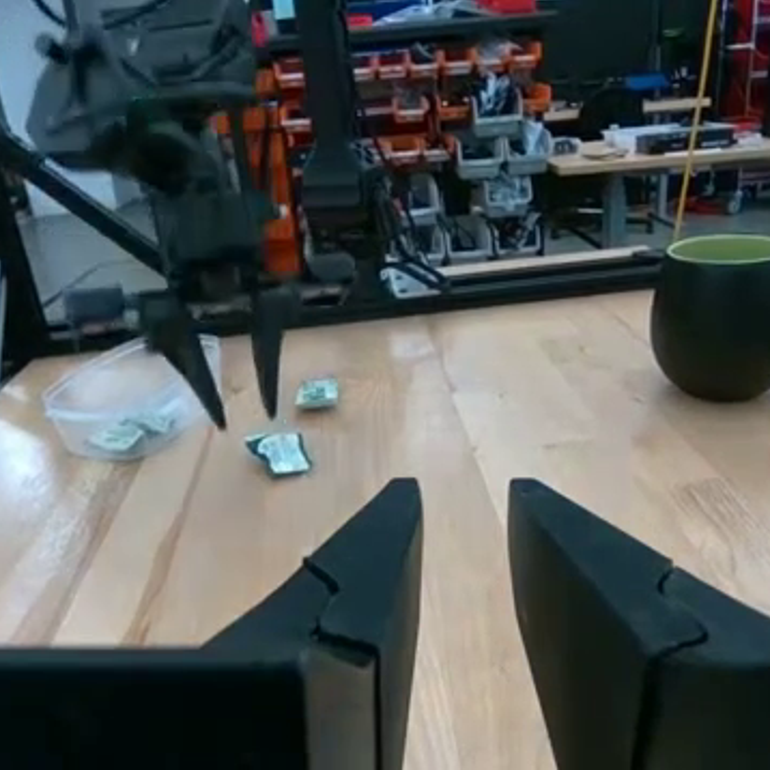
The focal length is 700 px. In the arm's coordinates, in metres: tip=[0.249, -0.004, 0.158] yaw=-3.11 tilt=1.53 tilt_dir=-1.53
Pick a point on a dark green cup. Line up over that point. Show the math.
Dark green cup: pixel (740, 295)
Spot straight below the gripper: below the image
Gap right in the image: about 0.209 m
Gap up in the image: about 0.352 m
Image right, in the arm's axes = (cos(yaw), sin(yaw)) = (cos(-3.11), sin(-3.11)) = (-1.000, -0.032)
Image up, in the arm's axes = (-sin(yaw), cos(yaw)) = (0.032, -1.000)
Move = gap right * image right + gap up * image up = 0.209 * (-1.000, -0.032) + 0.352 * (0.032, -1.000) = (-0.198, -0.359) m
Goal = tip + move = (0.249, -0.004) + (-0.198, -0.359) = (0.051, -0.363) m
Length of the move = sqrt((-0.198)^2 + (-0.359)^2) = 0.410 m
Already lined up (within 0.02 m)? 0.410 >= 0.02, so no
